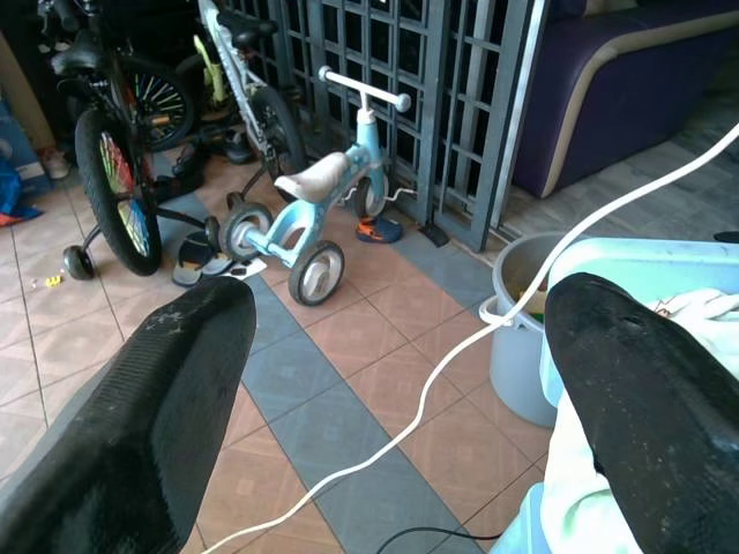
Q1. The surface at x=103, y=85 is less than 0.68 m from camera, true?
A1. no

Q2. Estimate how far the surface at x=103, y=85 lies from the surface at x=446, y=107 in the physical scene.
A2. 0.91 m

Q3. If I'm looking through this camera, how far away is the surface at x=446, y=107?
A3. 1.21 m

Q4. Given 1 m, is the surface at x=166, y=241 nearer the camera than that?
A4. no

